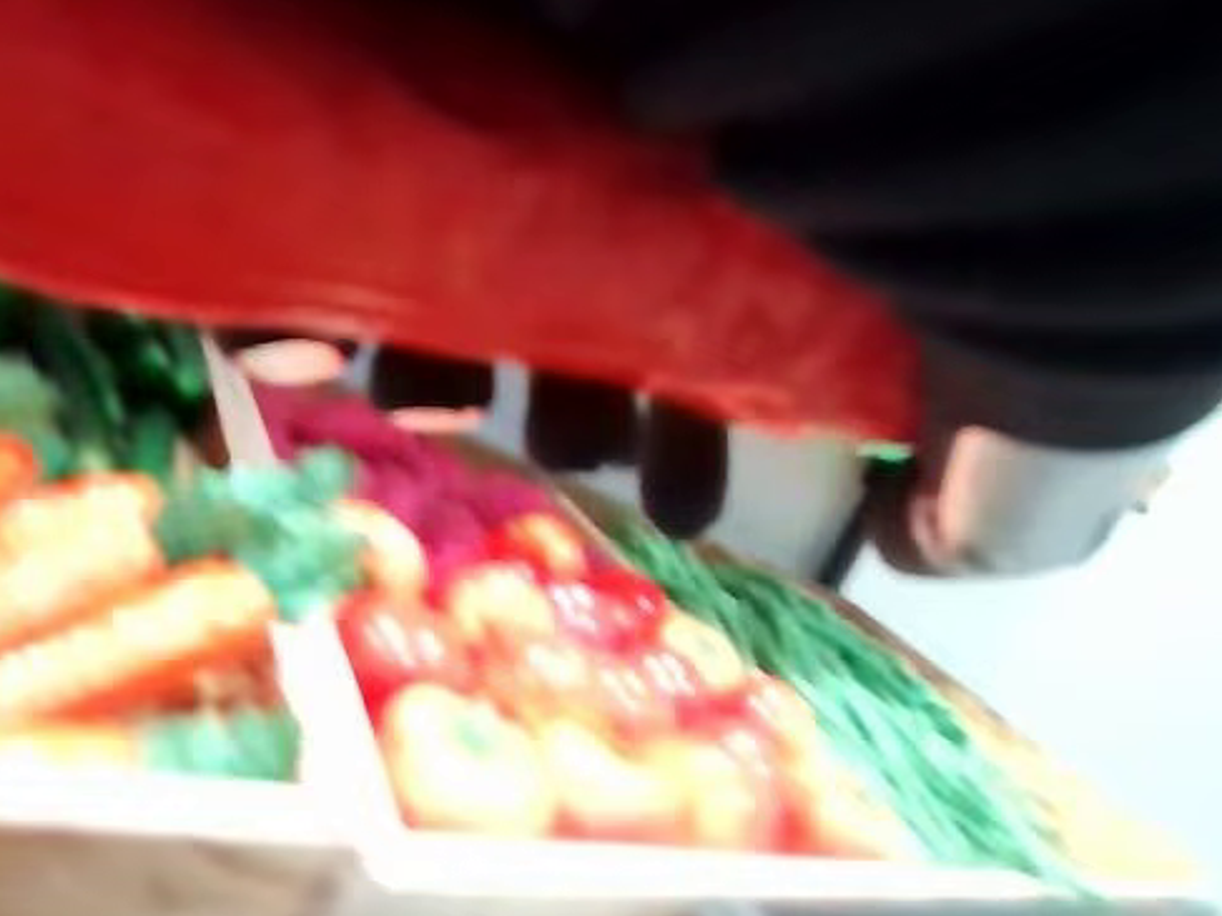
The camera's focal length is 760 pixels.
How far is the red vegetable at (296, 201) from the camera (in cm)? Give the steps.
Actual size ≈ 3.1 cm
Edges: (260, 323), (357, 1)
Size in the image = sqrt((357 - 260)^2 + (323 - 1)^2) = 336 px
Distance = focal length * actual size / size in the image = 760 * 3.1 / 336 = 7.0 cm
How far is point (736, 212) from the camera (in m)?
0.08
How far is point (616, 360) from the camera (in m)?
0.10
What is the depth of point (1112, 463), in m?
0.08
